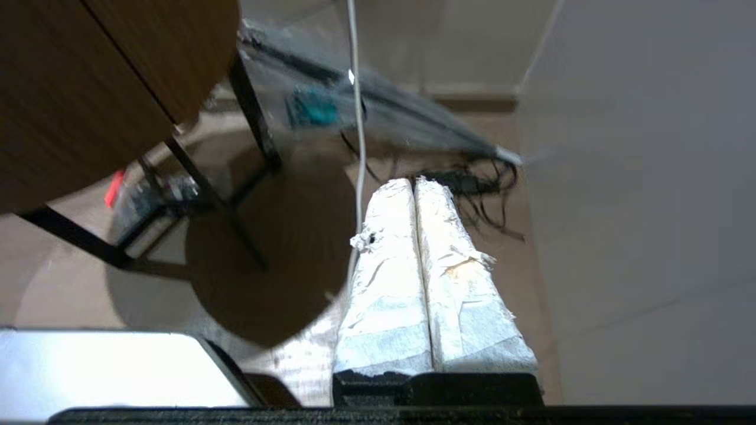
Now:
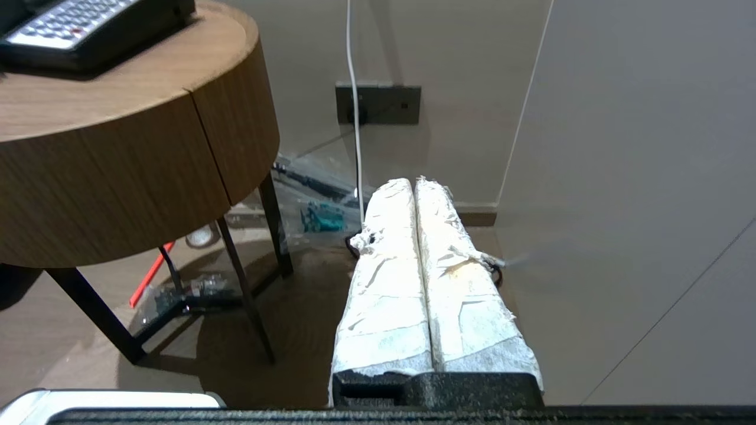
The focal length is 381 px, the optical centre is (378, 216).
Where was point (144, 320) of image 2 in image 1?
[125, 222]
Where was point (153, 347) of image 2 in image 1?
[140, 252]
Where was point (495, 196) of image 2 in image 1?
[519, 79]
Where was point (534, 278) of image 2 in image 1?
[555, 188]
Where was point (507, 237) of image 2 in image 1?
[528, 128]
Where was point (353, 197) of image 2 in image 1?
[348, 84]
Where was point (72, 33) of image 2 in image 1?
out of view
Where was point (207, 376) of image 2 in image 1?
[199, 282]
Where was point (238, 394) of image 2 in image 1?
[234, 300]
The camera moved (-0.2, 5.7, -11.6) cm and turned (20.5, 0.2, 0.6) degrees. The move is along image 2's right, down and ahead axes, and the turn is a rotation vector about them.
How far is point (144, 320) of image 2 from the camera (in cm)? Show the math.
Same point in image 1: (125, 222)
Lens distortion: small
With the camera's turn undone = (125, 222) rotated by (-20.5, -0.2, -0.6) degrees = (105, 369)
Parallax in y = 369 - 320 = 49 px
Pixels from centre = 369 - 216 = 153 px
Depth = (focal length × move down - pixels from centre × move ahead) / parallax = (381 × 5.7 - 153 × (-11.6)) / 49 = (2171.7 - (-1774.8)) / 49 = 3946.5 / 49 = 80.5 cm
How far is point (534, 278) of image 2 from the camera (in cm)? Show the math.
Same point in image 1: (555, 188)
Lens distortion: small
With the camera's turn undone = (555, 188) rotated by (-20.5, -0.2, -0.6) degrees = (561, 325)
Parallax in y = 325 - 278 = 47 px
Pixels from centre = 325 - 216 = 109 px
Depth = (focal length × move down - pixels from centre × move ahead) / parallax = (381 × 5.7 - 109 × (-11.6)) / 47 = (2171.7 - (-1264.4)) / 47 = 3436.1 / 47 = 73.1 cm
